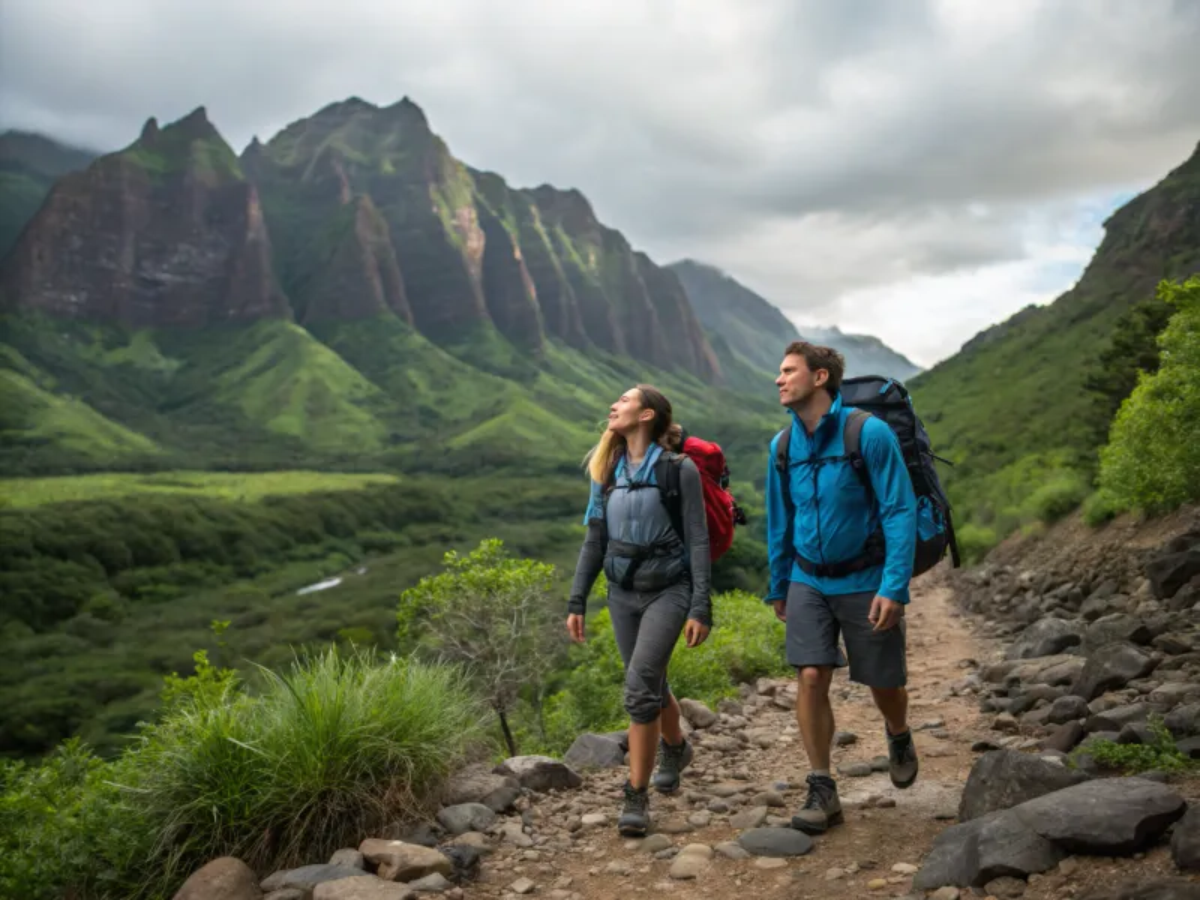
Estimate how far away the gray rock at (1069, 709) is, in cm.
673.4
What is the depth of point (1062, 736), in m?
5.820
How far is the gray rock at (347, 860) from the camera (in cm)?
518.4
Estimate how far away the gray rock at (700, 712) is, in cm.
880.5
